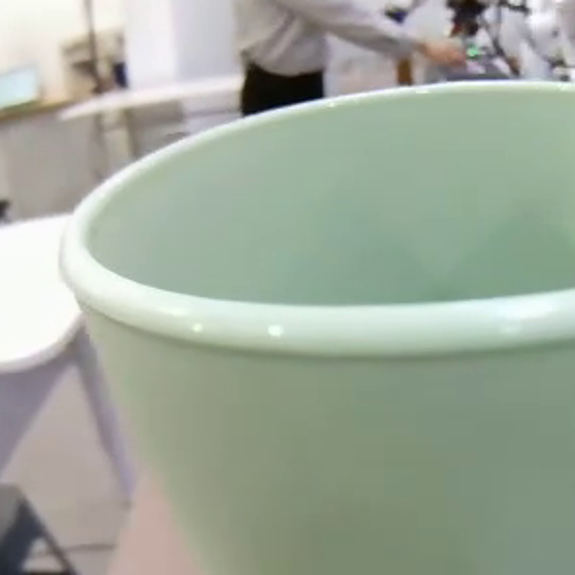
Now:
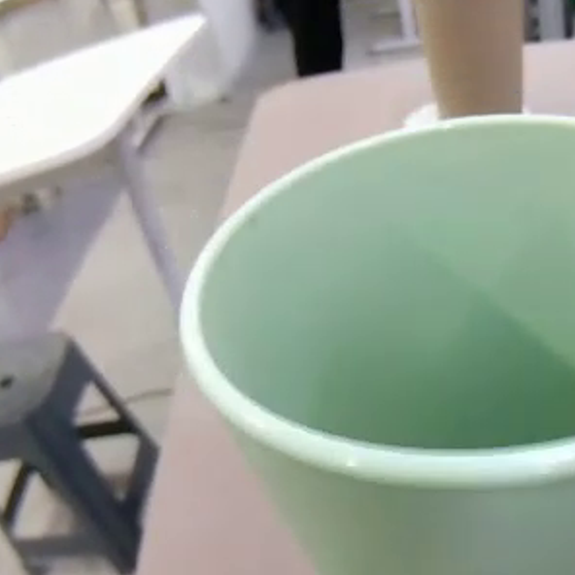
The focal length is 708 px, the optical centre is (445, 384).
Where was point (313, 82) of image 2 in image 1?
hidden
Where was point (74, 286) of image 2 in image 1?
[38, 419]
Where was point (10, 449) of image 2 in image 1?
out of view
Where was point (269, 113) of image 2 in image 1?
hidden
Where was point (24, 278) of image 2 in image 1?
out of view
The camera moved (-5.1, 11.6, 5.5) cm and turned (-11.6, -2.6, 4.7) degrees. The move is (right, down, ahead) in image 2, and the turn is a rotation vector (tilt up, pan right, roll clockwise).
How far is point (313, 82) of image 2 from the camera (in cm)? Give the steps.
In image 1: hidden, so can't triangulate
Estimated depth: about 63.9 cm
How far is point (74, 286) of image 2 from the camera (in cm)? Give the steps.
In image 1: (38, 419)
Lens distortion: too large to triangulate
Estimated depth: about 215.5 cm
